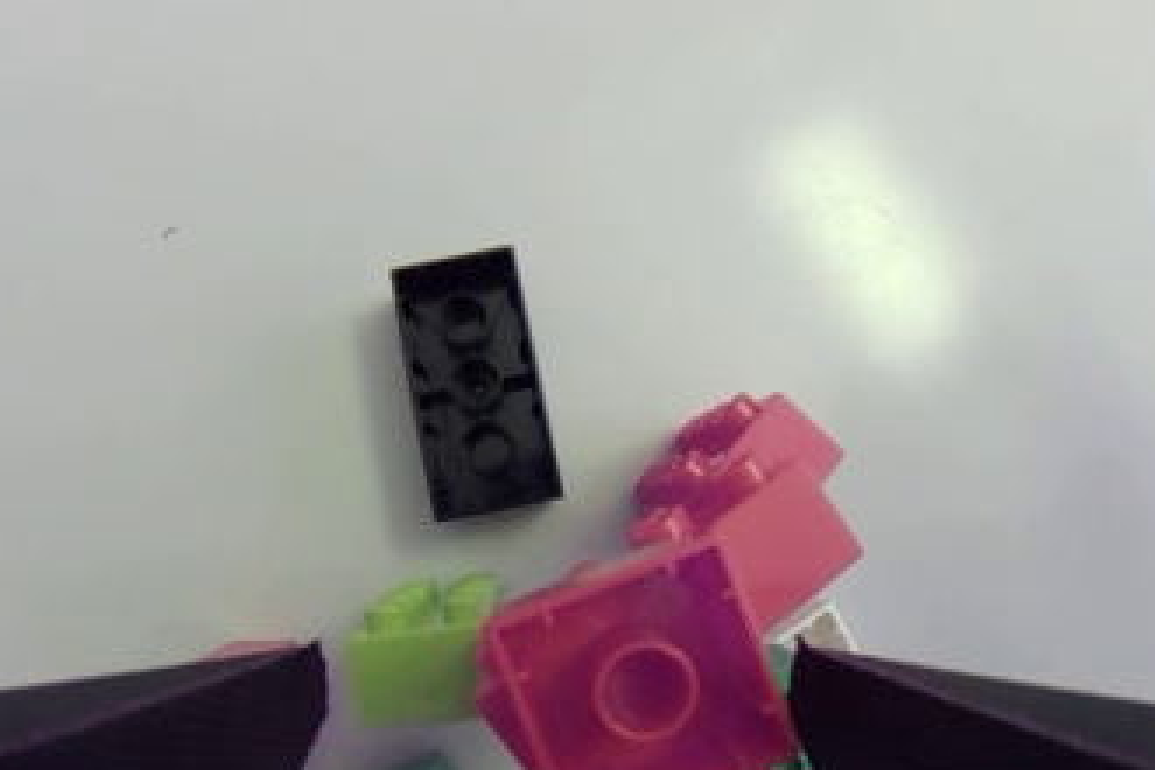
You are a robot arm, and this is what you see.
Q: Which is further into the scene, the light green brick at pixel (414, 645) or the red brick at pixel (642, 691)?
A: light green brick
Q: What is the true 3D distance from the red brick at pixel (642, 691) to the black brick at pixel (477, 386), in cm? Digits only.
A: 11.2
Q: width of the black brick at pixel (477, 386), in cm? Digits only.
A: 3.1
